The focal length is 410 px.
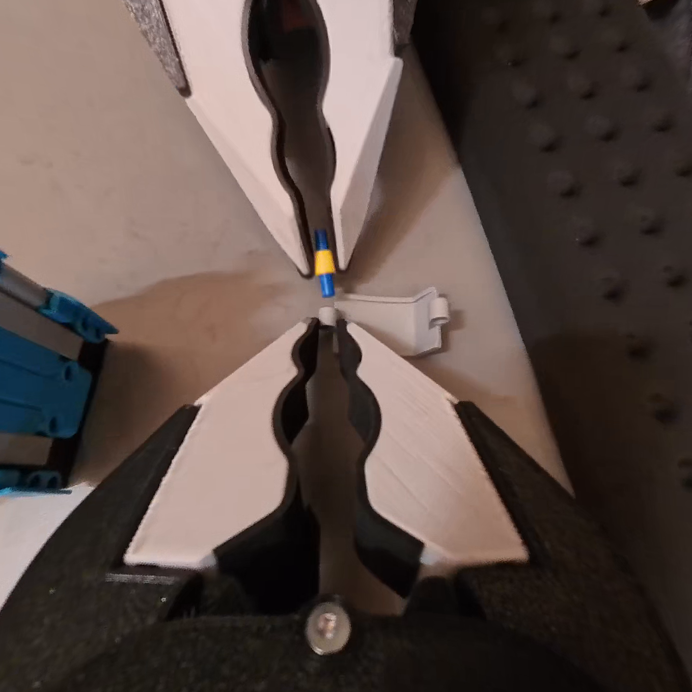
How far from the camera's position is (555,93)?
0.574ft

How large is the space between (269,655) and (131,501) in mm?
38

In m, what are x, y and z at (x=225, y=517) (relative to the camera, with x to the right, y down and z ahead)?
(-0.021, 0.029, 0.068)

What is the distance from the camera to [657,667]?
0.168 feet

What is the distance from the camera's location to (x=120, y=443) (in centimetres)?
14.5

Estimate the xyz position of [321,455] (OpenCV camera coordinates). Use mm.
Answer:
(-9, 40, 146)

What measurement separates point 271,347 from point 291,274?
6.1cm

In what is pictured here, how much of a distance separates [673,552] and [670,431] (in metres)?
0.04

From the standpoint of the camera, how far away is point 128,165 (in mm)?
182

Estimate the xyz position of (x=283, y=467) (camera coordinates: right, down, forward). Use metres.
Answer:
(-0.012, 0.024, 0.077)

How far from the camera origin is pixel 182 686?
44 millimetres

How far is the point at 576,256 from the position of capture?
0.15 meters

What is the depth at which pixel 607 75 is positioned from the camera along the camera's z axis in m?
0.18

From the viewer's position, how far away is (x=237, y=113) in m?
0.12

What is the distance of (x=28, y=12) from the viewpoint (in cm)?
20.7
